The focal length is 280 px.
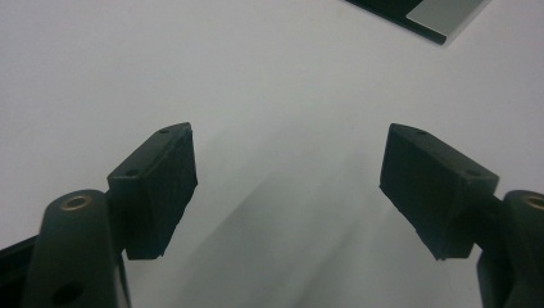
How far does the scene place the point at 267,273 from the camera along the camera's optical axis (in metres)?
0.108

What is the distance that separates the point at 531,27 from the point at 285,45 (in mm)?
157

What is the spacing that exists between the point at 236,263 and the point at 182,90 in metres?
0.101

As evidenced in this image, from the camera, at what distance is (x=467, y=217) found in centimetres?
7.4

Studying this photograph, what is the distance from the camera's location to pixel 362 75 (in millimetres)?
161

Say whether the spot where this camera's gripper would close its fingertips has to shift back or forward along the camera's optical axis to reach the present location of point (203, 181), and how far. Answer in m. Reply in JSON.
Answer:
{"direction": "forward", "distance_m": 0.022}

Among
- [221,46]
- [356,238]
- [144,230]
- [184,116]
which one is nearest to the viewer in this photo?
[144,230]

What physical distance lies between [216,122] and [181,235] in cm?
6.0

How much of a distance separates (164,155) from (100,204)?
21mm

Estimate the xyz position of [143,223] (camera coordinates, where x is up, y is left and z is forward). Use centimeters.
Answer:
(-1.8, 3.4, 7.2)

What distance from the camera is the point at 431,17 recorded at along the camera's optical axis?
185 millimetres

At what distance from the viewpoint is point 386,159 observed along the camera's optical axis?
103mm

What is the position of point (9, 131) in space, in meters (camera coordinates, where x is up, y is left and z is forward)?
(0.012, 0.141, 0.148)

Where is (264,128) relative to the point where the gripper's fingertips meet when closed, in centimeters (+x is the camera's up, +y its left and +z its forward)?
(0.8, 0.8, 3.6)

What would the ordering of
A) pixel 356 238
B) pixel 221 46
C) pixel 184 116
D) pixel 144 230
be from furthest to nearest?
pixel 221 46 → pixel 184 116 → pixel 356 238 → pixel 144 230

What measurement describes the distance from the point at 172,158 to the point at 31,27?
0.201 m

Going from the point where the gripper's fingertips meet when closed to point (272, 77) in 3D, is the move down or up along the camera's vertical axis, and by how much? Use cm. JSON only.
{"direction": "up", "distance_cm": 4.0}

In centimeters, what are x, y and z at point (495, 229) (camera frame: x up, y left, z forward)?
(-1.8, -5.5, 6.7)

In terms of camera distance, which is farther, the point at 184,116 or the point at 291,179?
the point at 184,116

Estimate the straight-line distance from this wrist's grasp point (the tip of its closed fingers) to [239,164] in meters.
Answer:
0.034

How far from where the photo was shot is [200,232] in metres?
0.117

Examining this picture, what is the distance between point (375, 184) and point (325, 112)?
46mm

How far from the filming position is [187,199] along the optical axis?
3.83 inches

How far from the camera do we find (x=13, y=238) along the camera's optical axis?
11.8 centimetres

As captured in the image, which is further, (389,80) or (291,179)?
(389,80)

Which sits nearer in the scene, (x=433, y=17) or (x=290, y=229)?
(x=290, y=229)

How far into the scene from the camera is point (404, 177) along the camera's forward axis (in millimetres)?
93
